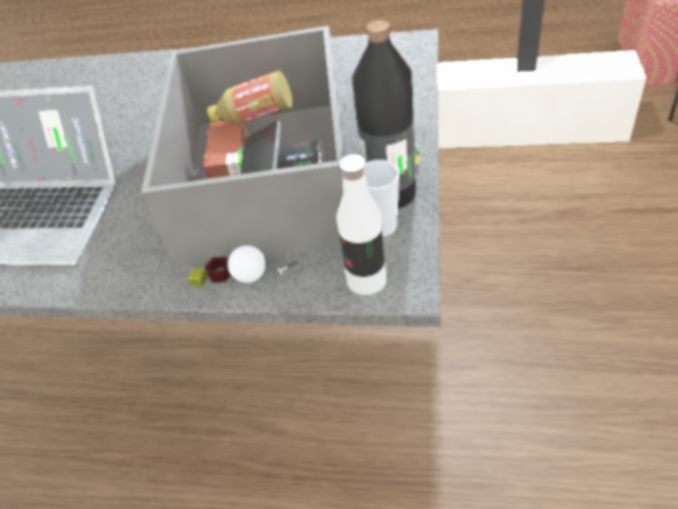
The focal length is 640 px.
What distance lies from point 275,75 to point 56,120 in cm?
42.0

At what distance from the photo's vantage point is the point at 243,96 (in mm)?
1105

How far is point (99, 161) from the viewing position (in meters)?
1.175

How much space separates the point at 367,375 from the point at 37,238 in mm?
973

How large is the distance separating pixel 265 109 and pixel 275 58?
15.2 centimetres

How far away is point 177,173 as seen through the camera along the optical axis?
1.095 metres

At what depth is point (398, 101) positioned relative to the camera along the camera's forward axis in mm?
923

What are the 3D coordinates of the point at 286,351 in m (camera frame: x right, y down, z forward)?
(-0.152, 0.281, 1.852)

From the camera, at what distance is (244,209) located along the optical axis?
37.75 inches

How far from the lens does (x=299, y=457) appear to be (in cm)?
163.6

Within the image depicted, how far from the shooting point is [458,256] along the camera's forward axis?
6.638 ft

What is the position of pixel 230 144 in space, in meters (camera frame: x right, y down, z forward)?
(-0.193, -0.196, 1.125)

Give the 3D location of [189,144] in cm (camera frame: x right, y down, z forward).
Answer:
(-28.5, -21.0, 119.7)

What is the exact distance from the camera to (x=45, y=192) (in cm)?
119.9

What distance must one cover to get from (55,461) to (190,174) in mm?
1001

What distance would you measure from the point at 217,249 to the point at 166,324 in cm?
103.1

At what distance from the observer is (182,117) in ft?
3.851

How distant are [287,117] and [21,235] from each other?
55.6 centimetres
